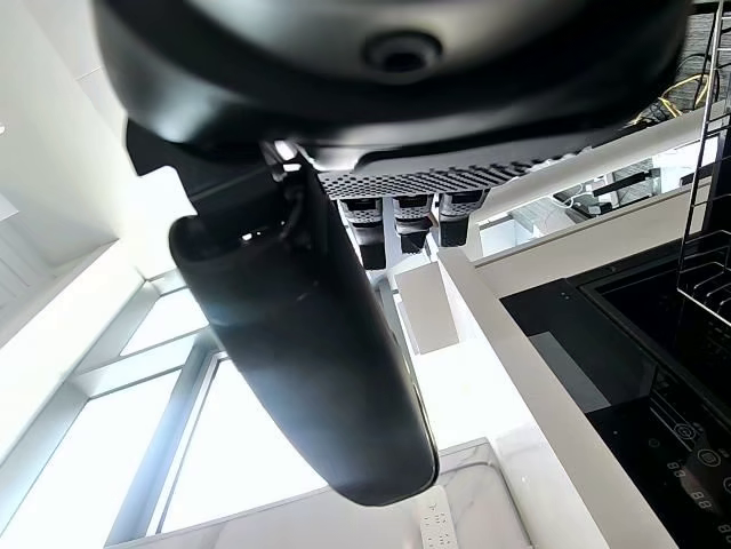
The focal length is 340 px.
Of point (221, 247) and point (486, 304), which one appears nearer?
point (221, 247)

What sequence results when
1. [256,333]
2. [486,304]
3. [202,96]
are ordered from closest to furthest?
[202,96]
[256,333]
[486,304]

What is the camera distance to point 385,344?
3.12 inches

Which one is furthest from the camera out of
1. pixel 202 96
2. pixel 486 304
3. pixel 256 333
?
pixel 486 304

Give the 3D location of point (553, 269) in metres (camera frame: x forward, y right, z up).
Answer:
(0.549, 0.302, 0.027)

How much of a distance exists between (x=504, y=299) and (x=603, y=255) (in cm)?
17.8

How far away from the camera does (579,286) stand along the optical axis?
500 mm

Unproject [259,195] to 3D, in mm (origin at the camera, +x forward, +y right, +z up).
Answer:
(61, -19, 16)

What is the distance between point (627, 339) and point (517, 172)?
451 mm

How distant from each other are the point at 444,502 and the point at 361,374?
89.4 cm

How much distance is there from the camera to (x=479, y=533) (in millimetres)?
724

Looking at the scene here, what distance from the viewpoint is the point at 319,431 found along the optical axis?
0.273ft

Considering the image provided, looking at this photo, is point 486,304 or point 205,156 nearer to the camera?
point 205,156

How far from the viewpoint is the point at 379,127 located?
0.181 feet

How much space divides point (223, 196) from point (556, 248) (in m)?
0.637

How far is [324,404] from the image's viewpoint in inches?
3.14

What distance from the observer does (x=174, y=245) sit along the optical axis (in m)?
0.064

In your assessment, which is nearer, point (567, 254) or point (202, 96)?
point (202, 96)

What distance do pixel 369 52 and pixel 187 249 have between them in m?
0.045

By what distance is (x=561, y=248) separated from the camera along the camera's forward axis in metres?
0.583

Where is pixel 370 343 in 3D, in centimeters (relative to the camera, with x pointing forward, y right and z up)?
(7.6, 0.1, -1.3)

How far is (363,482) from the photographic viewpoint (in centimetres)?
9.3

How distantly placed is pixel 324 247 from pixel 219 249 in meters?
0.020
